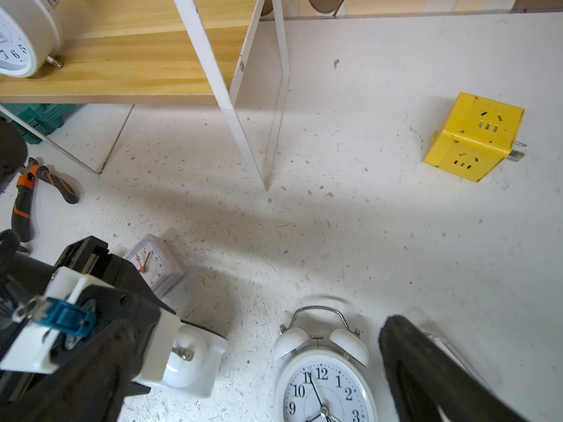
shift to point the jaws at the round white twin-bell alarm clock located at <321, 389>: right: 2.2 in, down: 5.9 in
gripper advance to level with the round white twin-bell alarm clock located at <321, 389>: 2.4 in
